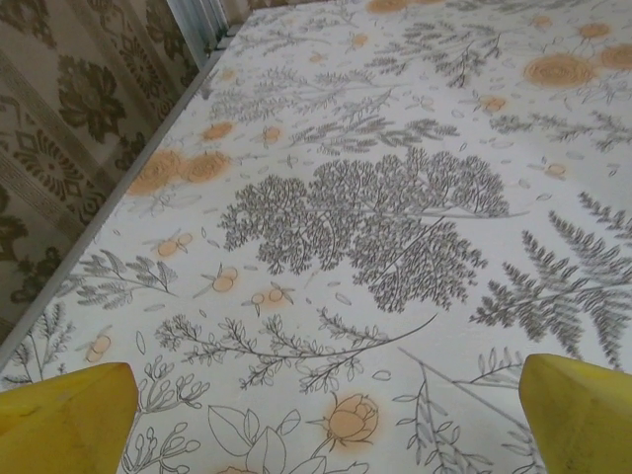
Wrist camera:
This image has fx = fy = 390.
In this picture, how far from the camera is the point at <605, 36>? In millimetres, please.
~261 mm
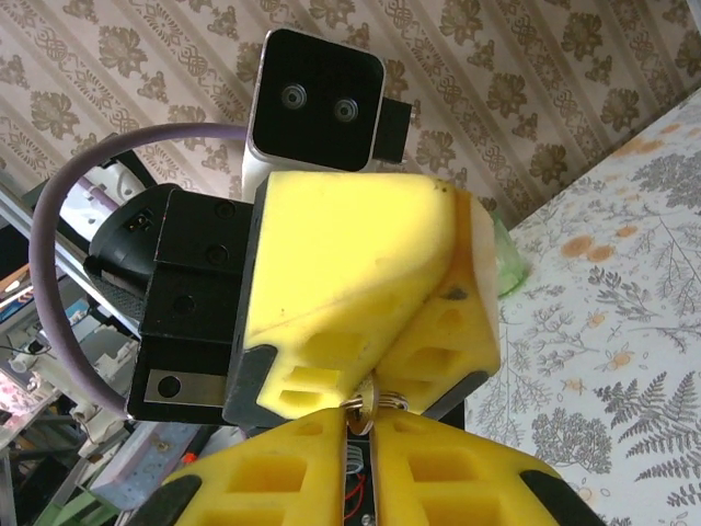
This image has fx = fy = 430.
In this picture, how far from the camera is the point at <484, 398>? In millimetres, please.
~432 mm
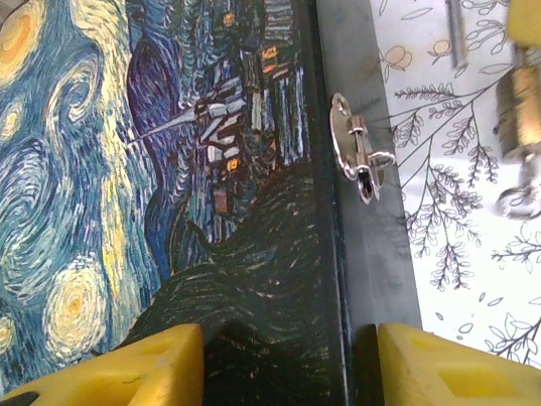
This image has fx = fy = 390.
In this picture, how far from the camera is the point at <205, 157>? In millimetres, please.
~108 mm
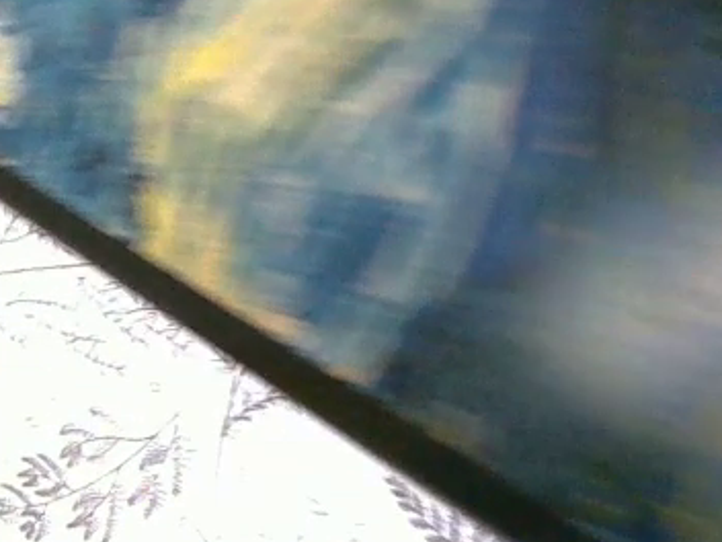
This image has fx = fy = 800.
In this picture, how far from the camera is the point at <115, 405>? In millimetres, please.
~219 mm
